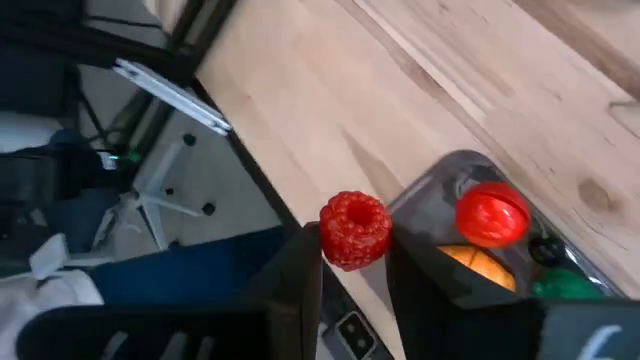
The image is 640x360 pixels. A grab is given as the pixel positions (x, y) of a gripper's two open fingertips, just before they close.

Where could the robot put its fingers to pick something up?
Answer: [[442, 215], [547, 208]]

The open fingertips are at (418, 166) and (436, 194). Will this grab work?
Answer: Yes

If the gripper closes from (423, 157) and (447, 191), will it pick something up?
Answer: Yes

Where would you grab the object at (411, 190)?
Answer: [[419, 164], [441, 192]]

